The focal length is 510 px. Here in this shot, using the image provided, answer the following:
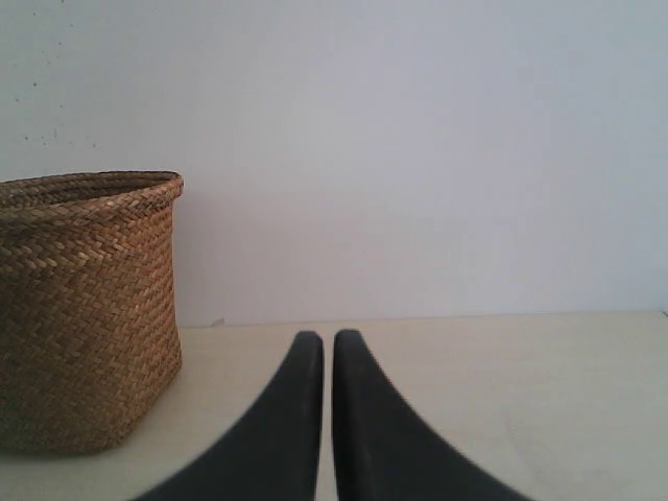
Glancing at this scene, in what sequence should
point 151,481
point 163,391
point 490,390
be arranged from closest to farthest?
point 151,481 < point 490,390 < point 163,391

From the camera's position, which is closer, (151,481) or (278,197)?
(151,481)

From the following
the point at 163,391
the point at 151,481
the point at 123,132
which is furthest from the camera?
the point at 123,132

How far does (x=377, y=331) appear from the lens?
26.46 inches

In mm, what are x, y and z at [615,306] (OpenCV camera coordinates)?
(360, 99, 659)

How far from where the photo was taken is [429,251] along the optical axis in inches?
26.12

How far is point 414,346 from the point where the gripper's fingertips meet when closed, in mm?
523

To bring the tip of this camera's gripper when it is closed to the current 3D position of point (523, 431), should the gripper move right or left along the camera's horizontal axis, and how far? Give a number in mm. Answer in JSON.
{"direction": "right", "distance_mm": 168}

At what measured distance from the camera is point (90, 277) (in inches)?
17.78

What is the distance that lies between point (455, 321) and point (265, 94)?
0.38 metres

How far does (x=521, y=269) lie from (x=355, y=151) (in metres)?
0.26

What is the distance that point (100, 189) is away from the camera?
0.63 meters

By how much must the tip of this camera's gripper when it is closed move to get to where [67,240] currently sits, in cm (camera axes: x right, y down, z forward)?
(-21.9, -2.2, 31.0)

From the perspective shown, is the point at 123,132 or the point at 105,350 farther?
the point at 123,132

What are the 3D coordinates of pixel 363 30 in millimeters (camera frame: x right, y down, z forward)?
(37, -228, 595)

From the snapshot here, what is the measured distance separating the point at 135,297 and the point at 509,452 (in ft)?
1.18

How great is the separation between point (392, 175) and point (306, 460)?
1.923 ft

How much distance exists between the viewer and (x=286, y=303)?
0.71 m

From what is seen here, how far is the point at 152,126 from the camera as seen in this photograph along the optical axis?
65.3cm

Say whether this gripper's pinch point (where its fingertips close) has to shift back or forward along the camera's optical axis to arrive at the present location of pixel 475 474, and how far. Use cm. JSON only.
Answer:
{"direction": "back", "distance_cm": 5.6}

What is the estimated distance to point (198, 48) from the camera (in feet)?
2.03

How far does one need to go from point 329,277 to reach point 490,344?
218 mm

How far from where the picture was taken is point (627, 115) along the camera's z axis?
59.2 centimetres

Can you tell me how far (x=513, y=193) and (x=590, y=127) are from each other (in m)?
0.11

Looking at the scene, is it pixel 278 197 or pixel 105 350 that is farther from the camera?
pixel 278 197

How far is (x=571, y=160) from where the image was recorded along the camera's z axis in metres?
0.61

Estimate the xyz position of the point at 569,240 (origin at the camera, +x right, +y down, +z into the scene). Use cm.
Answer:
(29.4, 1.5, 64.1)
